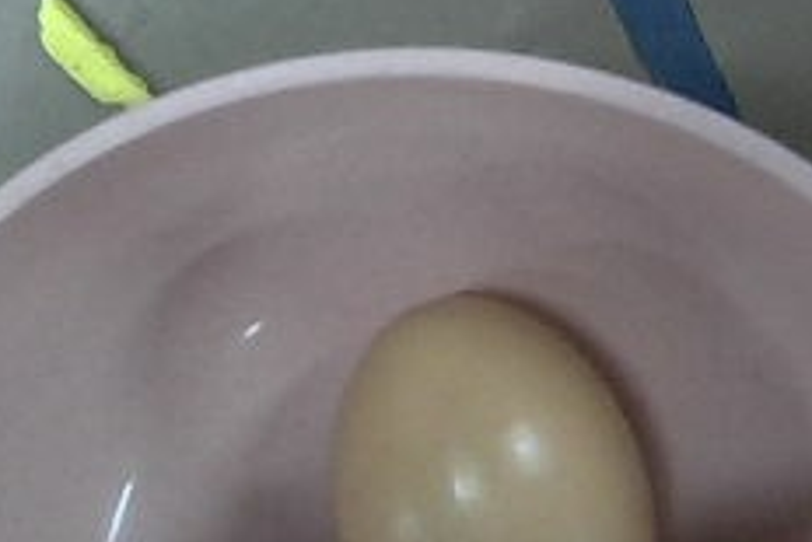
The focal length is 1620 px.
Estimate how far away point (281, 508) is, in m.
0.221
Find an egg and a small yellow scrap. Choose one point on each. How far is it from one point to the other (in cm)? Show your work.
Egg: at (491, 477), depth ≈ 20.3 cm
Small yellow scrap: at (85, 57), depth ≈ 21.8 cm
Offset across the image ≈ 7.5 cm
Depth offset = 21.8 - 20.3 = 1.5 cm
Straight-line distance = √(offset across the image² + depth offset²) = √(7.5² + 1.5²) = 7.6 cm
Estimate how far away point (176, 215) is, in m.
0.195
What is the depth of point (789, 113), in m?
0.216
